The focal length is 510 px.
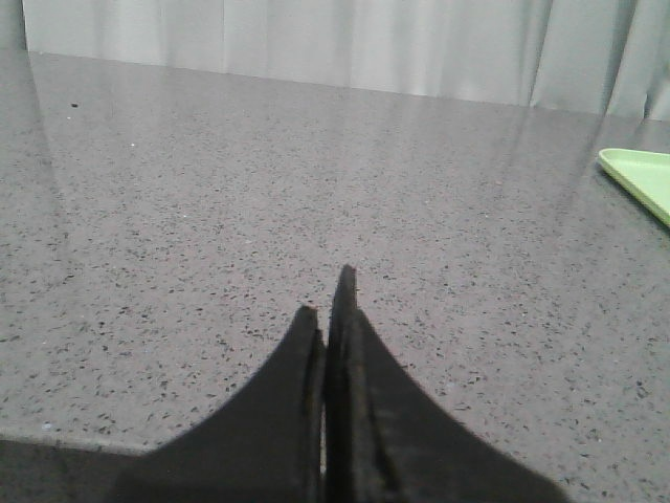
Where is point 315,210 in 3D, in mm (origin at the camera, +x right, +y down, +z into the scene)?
(-14, -13, 358)

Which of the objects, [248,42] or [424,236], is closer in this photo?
[424,236]

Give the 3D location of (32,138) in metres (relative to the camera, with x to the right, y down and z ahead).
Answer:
(-0.253, -0.074, 0.432)

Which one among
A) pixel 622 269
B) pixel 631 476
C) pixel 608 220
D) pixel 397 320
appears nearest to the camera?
pixel 631 476

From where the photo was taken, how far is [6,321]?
22.7 cm

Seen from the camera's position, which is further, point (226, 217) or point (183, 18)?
point (183, 18)

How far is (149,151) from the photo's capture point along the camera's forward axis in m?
0.43

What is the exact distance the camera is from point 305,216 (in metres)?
0.35

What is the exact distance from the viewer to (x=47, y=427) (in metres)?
0.18

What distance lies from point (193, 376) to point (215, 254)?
98 millimetres

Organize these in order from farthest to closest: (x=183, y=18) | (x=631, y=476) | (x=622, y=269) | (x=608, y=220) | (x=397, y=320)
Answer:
(x=183, y=18)
(x=608, y=220)
(x=622, y=269)
(x=397, y=320)
(x=631, y=476)

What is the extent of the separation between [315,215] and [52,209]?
165 millimetres

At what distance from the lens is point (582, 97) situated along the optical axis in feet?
2.40

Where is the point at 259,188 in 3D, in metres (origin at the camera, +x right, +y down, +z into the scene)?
(-0.057, -0.030, 0.383)

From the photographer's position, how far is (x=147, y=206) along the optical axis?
0.34m

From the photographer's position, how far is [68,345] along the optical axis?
21.7cm

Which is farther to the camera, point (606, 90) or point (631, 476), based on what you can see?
point (606, 90)

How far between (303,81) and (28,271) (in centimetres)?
55.1

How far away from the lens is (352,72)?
0.74m

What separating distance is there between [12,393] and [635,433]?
0.24 meters

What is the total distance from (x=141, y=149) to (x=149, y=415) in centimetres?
29.7

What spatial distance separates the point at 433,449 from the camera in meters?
0.06

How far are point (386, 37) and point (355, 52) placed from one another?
0.158 ft
